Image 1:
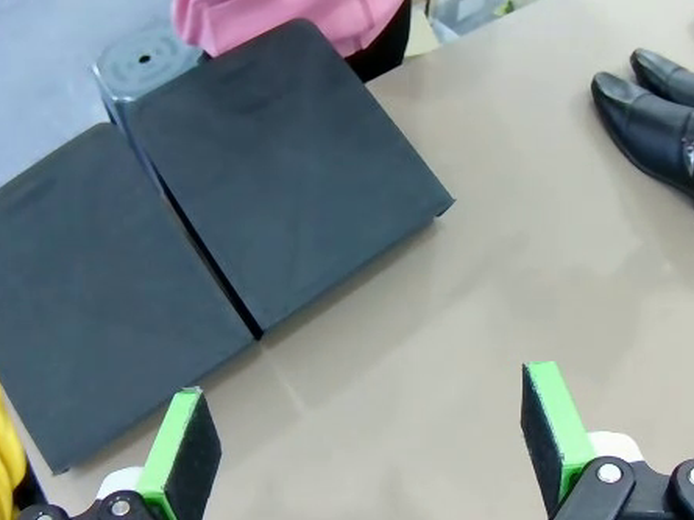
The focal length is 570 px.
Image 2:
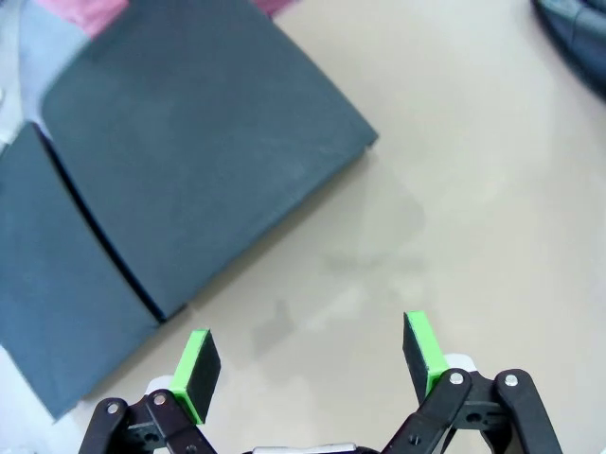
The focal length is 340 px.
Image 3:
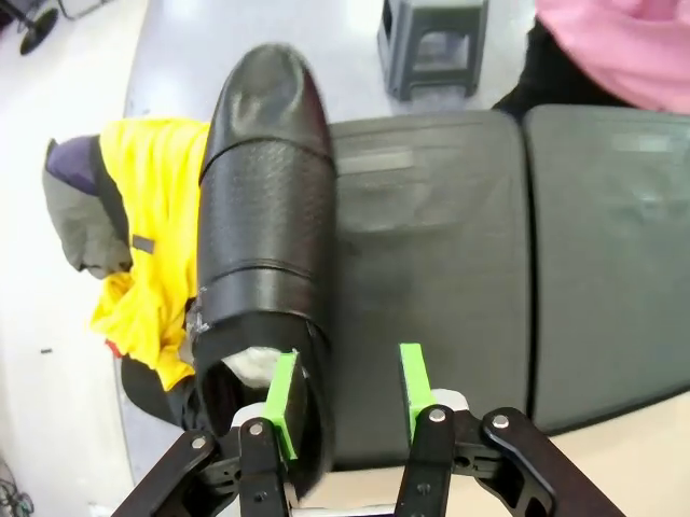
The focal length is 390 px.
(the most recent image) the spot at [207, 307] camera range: 18.2 cm
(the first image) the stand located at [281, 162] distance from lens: 50.8 cm
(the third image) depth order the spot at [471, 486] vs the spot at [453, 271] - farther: the spot at [471, 486]
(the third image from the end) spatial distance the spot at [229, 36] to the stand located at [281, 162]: 23.7 cm
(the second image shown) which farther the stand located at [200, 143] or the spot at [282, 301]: the spot at [282, 301]
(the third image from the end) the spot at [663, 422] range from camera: 47.9 cm
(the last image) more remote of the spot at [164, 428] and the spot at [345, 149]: the spot at [164, 428]
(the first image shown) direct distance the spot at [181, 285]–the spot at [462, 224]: 29.0 cm
